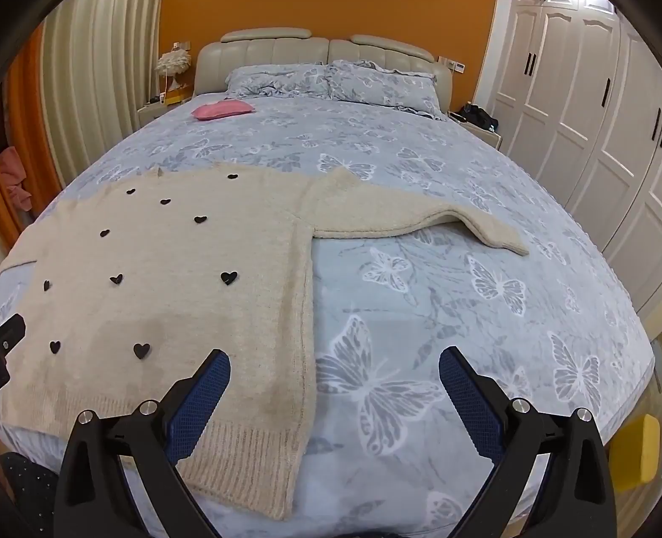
**Question:** Distance of the surface at (221, 73) from the lens?
[1] 61 cm [2] 127 cm
**Answer:** 2

**Question:** Estimate the camera's range to the surface at (418, 235).
[1] 19 cm [2] 38 cm
**Answer:** 2

**Question:** Give me the depth of the surface at (318, 379).
[1] 67 cm [2] 22 cm [3] 38 cm
**Answer:** 2

**Question:** What's the camera's distance to the surface at (359, 193)?
[1] 69 cm [2] 108 cm [3] 44 cm
**Answer:** 3

**Question:** Say whether the surface at (257, 357) is located less than 9.7 cm from the camera that shot this.
[1] Yes [2] No
**Answer:** 2

**Question:** Say whether the surface at (229, 272) sits closer to the lens than the surface at (363, 473) does.
[1] No [2] Yes
**Answer:** 1

**Question:** If you stretched a string from the surface at (257, 357) straight to the surface at (363, 473), how long would it be?
[1] 13 cm [2] 8 cm
**Answer:** 1

